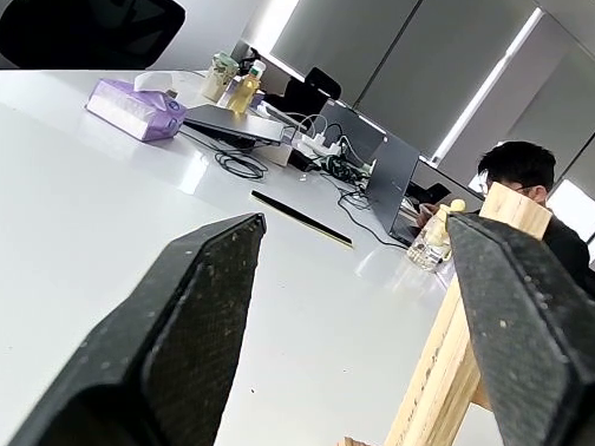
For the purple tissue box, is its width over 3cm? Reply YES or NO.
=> YES
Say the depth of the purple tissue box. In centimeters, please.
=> 54.8
